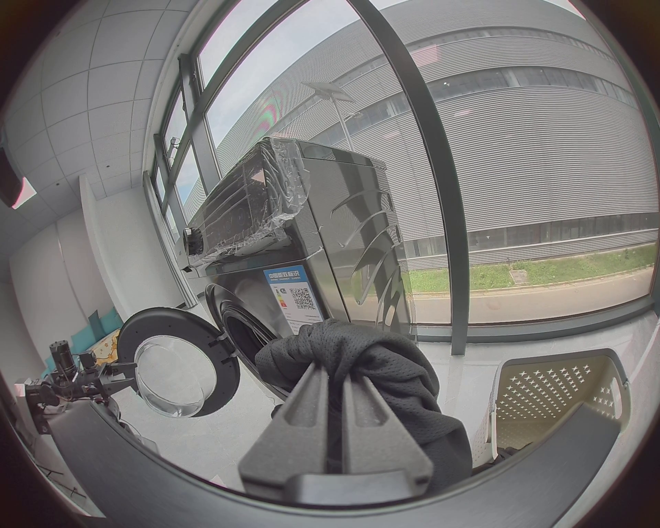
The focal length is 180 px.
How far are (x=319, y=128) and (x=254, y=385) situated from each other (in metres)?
1.41

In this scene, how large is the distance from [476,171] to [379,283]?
592 mm

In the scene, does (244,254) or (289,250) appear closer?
(289,250)

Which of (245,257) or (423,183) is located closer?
(245,257)

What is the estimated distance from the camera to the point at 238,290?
281mm

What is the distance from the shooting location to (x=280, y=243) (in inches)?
6.83

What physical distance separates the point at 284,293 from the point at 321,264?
60 mm

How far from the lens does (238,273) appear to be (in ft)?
0.82

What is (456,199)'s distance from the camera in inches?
18.31

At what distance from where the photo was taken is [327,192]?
0.681 feet

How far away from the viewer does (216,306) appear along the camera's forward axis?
1.446 ft

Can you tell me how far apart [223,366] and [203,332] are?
0.14 m

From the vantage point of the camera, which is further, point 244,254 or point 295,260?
point 244,254

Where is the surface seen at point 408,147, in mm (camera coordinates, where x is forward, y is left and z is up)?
(567, -298, 439)

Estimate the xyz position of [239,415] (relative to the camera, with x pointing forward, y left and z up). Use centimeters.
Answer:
(68.3, 46.5, -78.3)

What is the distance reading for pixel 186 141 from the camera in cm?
123.4

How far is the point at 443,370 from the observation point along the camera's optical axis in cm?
62.9
